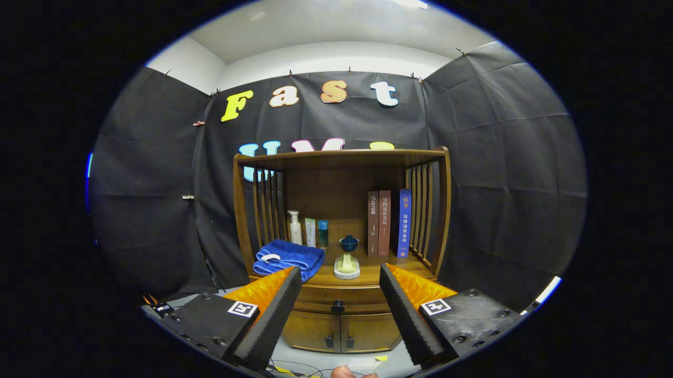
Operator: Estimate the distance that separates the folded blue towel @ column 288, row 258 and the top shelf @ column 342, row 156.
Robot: 0.351 metres
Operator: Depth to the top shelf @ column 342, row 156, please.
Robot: 0.401 metres
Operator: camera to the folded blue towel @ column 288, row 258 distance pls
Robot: 0.444 metres
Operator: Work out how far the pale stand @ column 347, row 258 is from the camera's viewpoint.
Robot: 0.454 metres
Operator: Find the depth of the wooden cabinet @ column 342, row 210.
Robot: 0.722 metres
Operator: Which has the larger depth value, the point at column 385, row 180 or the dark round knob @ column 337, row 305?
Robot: the point at column 385, row 180
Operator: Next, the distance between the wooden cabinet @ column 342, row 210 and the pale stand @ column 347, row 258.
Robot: 0.300 metres
